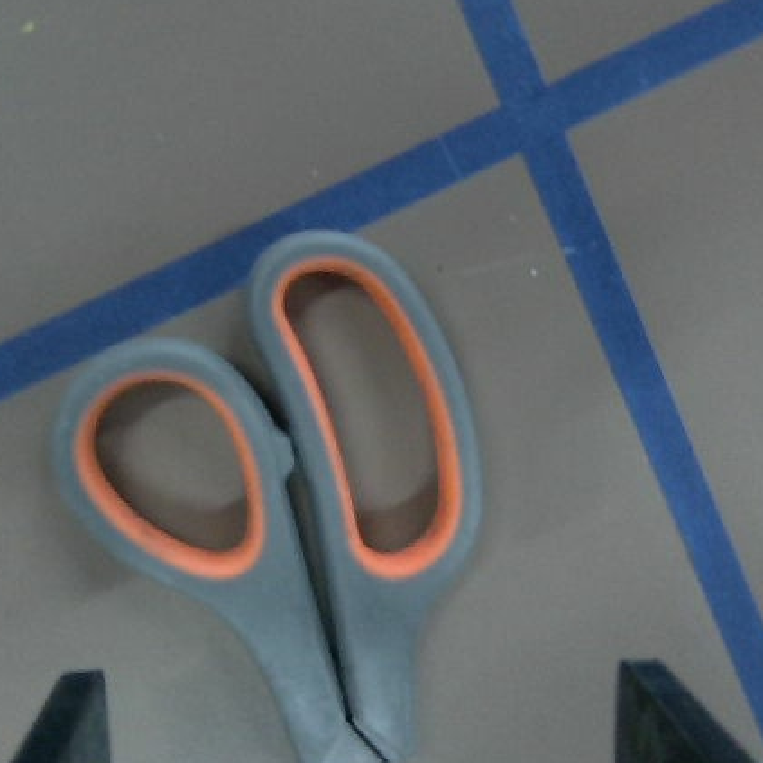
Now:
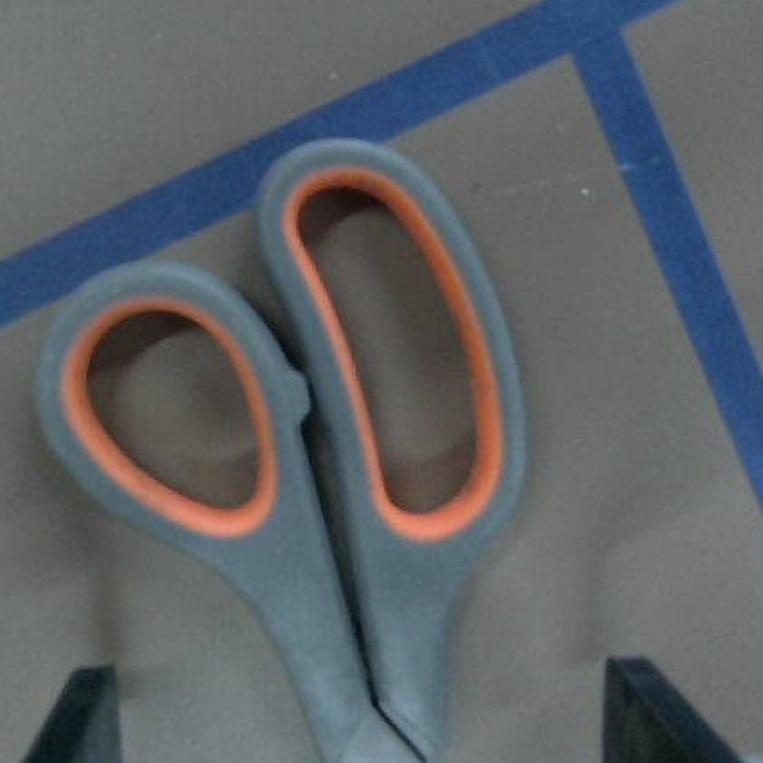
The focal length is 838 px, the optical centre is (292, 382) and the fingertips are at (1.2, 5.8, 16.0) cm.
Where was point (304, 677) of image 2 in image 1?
[287, 699]
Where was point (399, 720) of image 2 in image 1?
[371, 734]
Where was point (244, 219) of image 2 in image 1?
[235, 298]
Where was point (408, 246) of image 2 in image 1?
[380, 321]
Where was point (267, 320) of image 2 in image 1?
[257, 388]
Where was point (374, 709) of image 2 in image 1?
[348, 725]
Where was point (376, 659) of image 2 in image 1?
[350, 681]
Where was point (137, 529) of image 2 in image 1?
[141, 573]
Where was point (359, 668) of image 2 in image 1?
[336, 689]
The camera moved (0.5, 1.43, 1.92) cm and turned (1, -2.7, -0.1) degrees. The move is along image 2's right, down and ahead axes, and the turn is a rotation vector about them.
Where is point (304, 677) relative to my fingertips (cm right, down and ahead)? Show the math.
Match in image 1: (287, 699)
Lens distortion: small
With the camera's turn undone = (287, 699) rotated by (-1, 2.7, 0.1) degrees = (326, 716)
Shift in y = 716 - 677 = 39 px
Pixels from centre = 716 - 382 = 334 px
Depth = (focal length * move down - pixels from centre * move ahead) / shift = (838 * 1.43 - 334 * 1.92) / 39 = (1198.34 - 641.28) / 39 = 557.06 / 39 = 14.3 cm
Right of the camera = (x - centre x) * depth / focal length = (304 - 292) * 14.3 / 838 = 0.2 cm
Down from the camera = (y - centre y) * depth / focal length = (677 - 382) * 14.3 / 838 = 5.0 cm
Offset = (right, down, depth) - fingertips = (0.2, 5.0, 14.3) - (1.2, 5.8, 16.0) = (-1.0, -0.8, -1.7) cm
Between the fingers? yes
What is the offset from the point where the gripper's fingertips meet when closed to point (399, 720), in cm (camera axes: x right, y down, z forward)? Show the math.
Match in image 1: (371, 734)
Lens distortion: small
With the camera's turn undone = (371, 734) rotated by (-1, 2.7, 0.1) degrees = (411, 754)
Shift in y = 754 - 720 = 34 px
Pixels from centre = 754 - 382 = 372 px
Depth = (focal length * move down - pixels from centre * move ahead) / shift = (838 * 1.43 - 372 * 1.92) / 34 = (1198.34 - 714.24) / 34 = 484.1 / 34 = 14.2 cm
Right of the camera = (x - centre x) * depth / focal length = (399 - 292) * 14.2 / 838 = 1.8 cm
Down from the camera = (y - centre y) * depth / focal length = (720 - 382) * 14.2 / 838 = 5.7 cm
Offset = (right, down, depth) - fingertips = (1.8, 5.7, 14.2) - (1.2, 5.8, 16.0) = (0.6, -0.1, -1.8) cm
Between the fingers? yes
